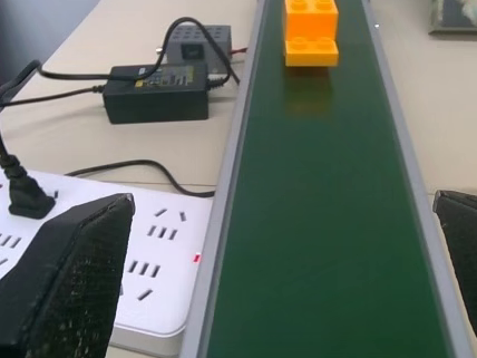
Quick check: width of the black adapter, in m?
0.040 m.
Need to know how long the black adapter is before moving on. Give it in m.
0.087 m.
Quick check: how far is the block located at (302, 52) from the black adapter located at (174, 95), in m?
0.130 m.
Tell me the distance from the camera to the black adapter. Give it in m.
0.371 m.
